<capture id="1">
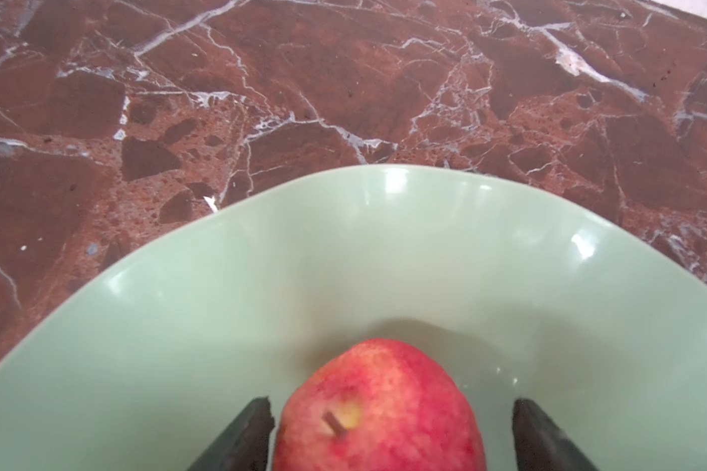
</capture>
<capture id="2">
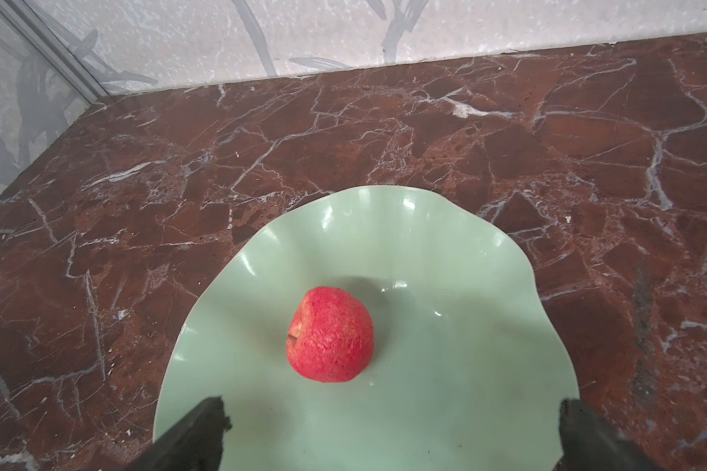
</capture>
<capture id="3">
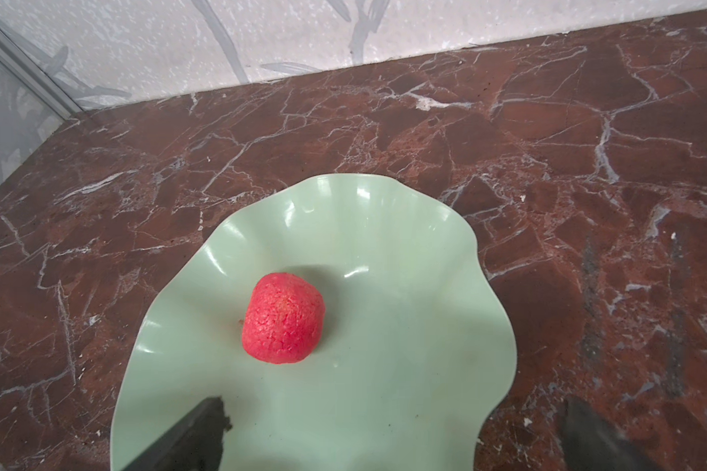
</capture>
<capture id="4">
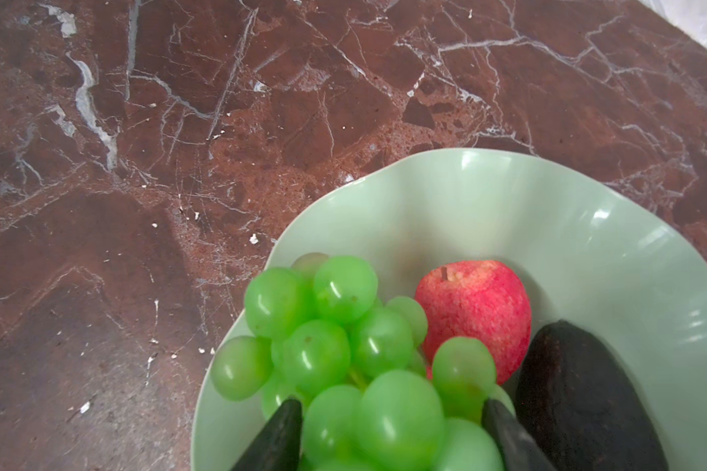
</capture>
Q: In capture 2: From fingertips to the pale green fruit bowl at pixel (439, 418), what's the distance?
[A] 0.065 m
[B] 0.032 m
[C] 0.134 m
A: C
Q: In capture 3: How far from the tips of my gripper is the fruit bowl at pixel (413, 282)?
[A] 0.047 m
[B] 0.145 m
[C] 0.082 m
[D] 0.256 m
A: B
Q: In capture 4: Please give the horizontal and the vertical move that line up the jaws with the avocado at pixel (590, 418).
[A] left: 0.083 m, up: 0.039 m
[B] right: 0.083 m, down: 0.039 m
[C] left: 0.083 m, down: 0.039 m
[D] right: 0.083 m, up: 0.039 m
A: B
